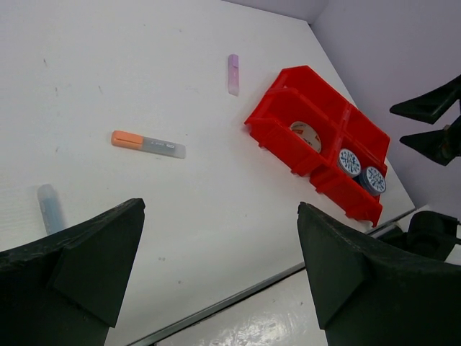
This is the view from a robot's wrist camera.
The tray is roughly 323 mm across.
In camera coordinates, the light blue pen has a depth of 350 mm.
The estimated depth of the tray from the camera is 535 mm.
